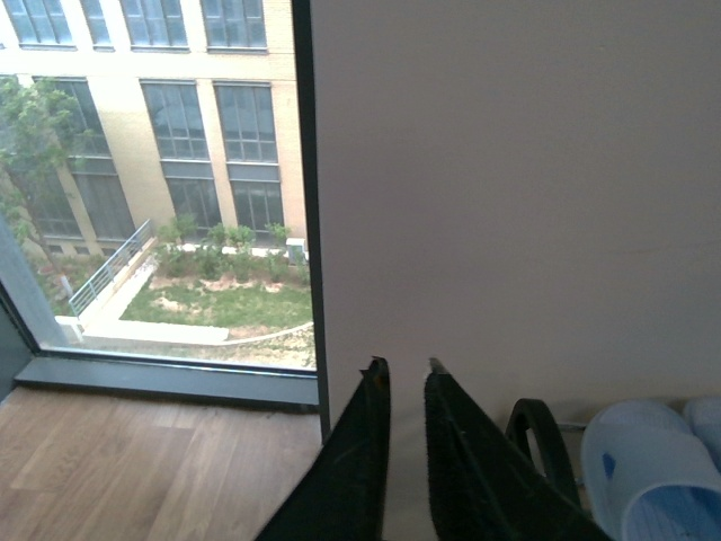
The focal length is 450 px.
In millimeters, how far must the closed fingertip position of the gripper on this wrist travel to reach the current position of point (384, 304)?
328

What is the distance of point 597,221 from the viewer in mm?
354

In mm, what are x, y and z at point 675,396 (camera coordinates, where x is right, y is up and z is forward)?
(325, -123, 458)

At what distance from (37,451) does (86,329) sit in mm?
291

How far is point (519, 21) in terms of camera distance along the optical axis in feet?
0.911

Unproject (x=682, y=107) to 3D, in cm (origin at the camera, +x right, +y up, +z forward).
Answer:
(21.7, 11.4, 29.9)

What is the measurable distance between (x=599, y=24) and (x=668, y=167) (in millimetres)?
118

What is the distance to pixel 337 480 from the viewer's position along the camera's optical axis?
0.207ft

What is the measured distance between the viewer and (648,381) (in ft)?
1.479

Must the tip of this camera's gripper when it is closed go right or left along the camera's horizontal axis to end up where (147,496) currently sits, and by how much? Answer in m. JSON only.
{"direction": "left", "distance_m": 0.429}

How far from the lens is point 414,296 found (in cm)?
41.9

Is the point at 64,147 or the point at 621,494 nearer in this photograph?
the point at 621,494

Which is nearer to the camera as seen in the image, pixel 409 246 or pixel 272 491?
pixel 409 246

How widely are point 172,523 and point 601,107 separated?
3.087 ft

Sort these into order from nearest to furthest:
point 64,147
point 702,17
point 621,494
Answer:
point 702,17 < point 621,494 < point 64,147

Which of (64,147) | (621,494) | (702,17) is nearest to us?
(702,17)

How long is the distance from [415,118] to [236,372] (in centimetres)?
92.7

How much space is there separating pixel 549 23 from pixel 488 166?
0.098 meters

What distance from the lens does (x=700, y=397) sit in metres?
0.450

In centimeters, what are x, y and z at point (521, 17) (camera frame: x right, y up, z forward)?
(10.0, 16.1, 27.7)

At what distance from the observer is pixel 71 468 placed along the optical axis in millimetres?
927

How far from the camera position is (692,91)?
293 millimetres

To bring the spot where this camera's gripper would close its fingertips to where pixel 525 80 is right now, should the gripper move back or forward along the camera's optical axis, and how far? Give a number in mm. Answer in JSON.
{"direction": "forward", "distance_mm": 196}

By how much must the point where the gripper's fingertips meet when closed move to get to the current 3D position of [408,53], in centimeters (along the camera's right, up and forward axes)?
(2.3, 16.9, 19.4)

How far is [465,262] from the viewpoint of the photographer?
38.9 cm

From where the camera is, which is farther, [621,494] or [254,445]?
[254,445]

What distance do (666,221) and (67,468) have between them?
3.672 ft
